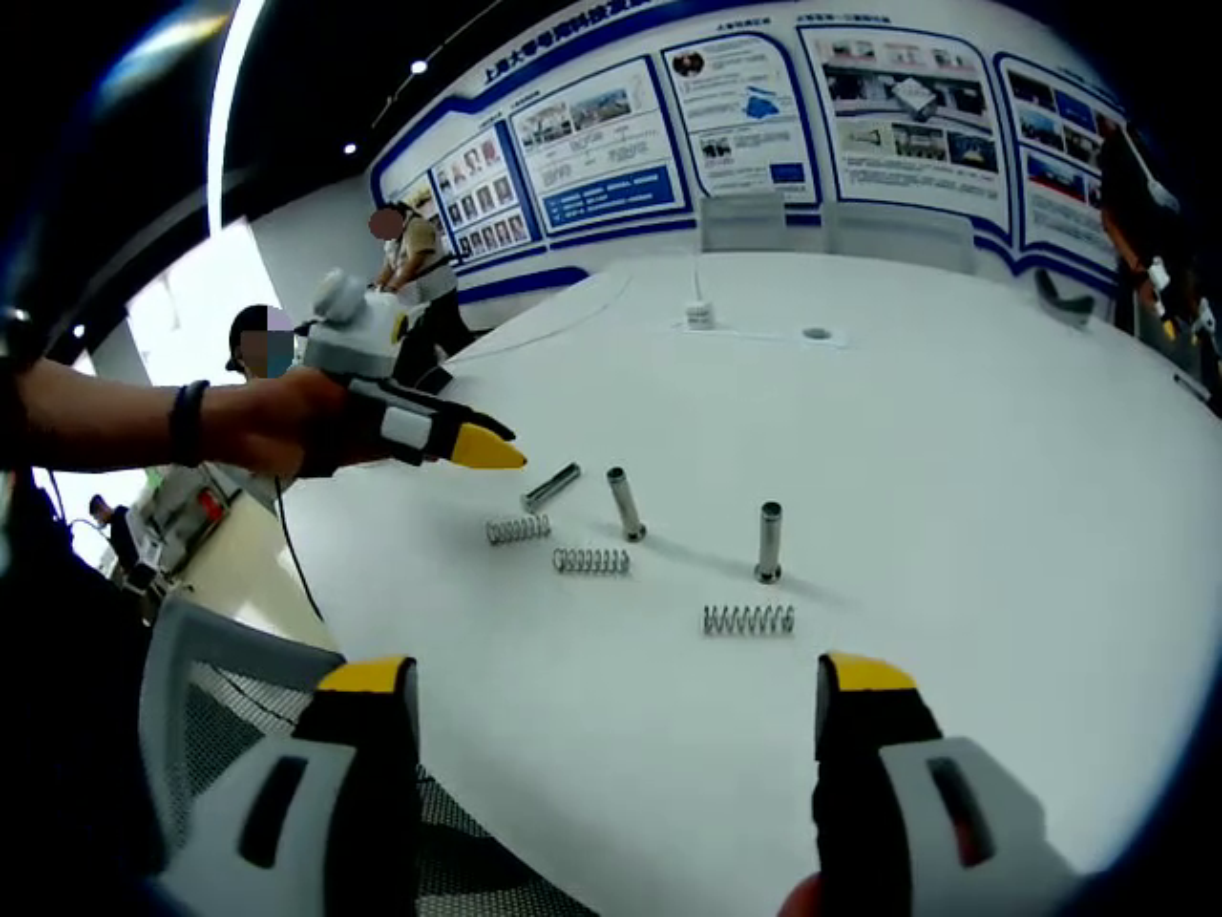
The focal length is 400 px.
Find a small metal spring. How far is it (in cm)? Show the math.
Position in the image: (569, 558)
Edges: (554, 561), (629, 561)
Span in the image = 629 − 554 = 75 px
True span ≈ 5.3 cm
Depth = focal length × true span / span in the image = 400 × 5.3 / 75 = 28.3 cm
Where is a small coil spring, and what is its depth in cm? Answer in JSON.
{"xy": [732, 619], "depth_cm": 21.5}
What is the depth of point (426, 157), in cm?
252.7
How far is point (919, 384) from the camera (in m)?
0.338
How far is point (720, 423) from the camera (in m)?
0.365
